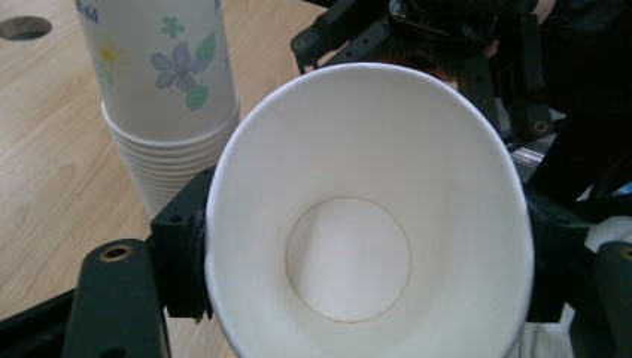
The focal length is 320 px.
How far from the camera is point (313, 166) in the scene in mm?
108

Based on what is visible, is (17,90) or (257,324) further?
(17,90)

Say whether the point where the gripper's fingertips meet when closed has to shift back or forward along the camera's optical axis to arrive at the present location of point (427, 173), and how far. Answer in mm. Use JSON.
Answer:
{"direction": "back", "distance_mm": 18}

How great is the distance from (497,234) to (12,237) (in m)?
0.28

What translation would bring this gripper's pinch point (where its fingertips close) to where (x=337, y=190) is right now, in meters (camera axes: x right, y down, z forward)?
(-0.001, -0.003, 0.015)

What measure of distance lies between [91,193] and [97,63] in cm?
14.0

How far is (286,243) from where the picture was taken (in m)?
0.13

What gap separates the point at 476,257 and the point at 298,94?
0.204ft

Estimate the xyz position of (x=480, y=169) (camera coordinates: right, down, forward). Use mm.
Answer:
(41, -3, 81)

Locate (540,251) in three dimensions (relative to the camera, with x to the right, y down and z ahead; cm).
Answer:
(5.0, 1.6, 7.2)

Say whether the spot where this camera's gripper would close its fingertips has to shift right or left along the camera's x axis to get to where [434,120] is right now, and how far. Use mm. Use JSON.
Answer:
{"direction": "right", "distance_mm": 21}

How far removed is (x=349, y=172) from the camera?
0.382ft

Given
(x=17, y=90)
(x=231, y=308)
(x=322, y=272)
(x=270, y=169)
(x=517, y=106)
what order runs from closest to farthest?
(x=231, y=308)
(x=270, y=169)
(x=322, y=272)
(x=517, y=106)
(x=17, y=90)

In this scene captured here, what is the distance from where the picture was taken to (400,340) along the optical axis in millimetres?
87

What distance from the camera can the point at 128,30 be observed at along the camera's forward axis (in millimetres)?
126

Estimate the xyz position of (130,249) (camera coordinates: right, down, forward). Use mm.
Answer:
(-39, 15, 67)

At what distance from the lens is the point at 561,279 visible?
0.237 feet

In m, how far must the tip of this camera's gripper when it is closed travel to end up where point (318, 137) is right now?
0.03

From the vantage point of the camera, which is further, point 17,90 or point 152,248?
point 17,90

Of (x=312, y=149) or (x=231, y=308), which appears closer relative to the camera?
(x=231, y=308)

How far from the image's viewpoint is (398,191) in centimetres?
11.3

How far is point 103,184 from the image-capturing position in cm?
24.9

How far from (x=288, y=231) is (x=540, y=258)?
8.2 cm

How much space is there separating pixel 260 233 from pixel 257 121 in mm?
34

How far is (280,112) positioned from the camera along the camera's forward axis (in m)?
0.08

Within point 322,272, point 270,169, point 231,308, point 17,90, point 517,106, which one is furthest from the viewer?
point 17,90

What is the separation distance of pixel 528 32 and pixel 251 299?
0.17m
